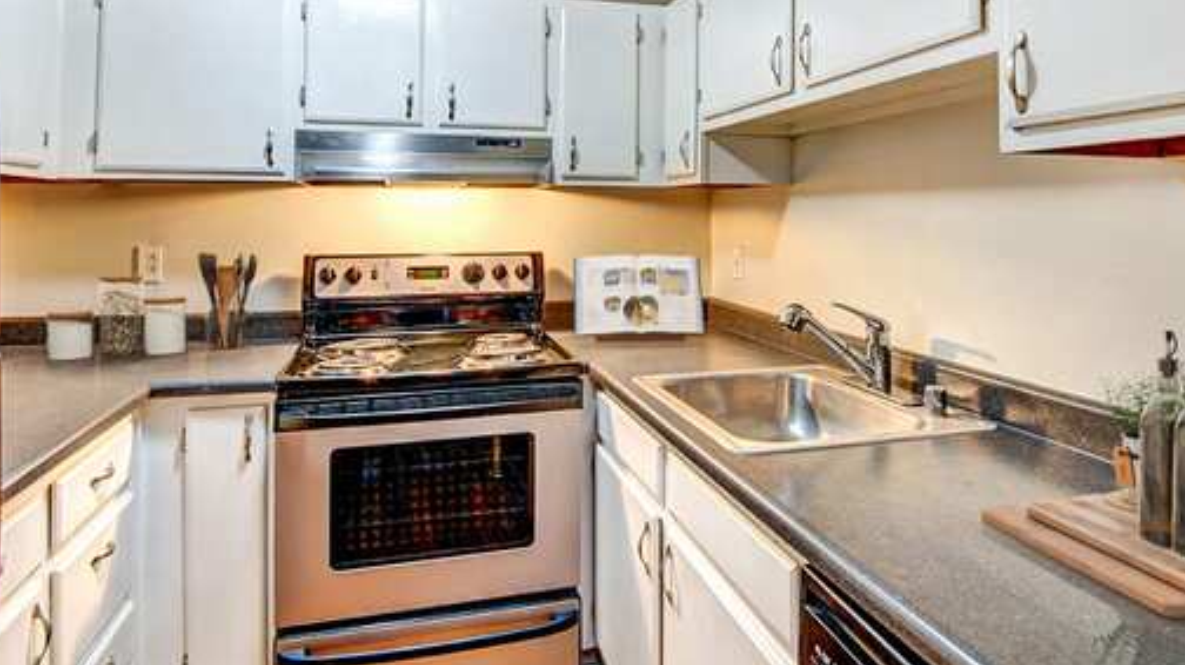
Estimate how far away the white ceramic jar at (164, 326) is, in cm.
239.0
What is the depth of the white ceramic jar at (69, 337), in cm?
229.6
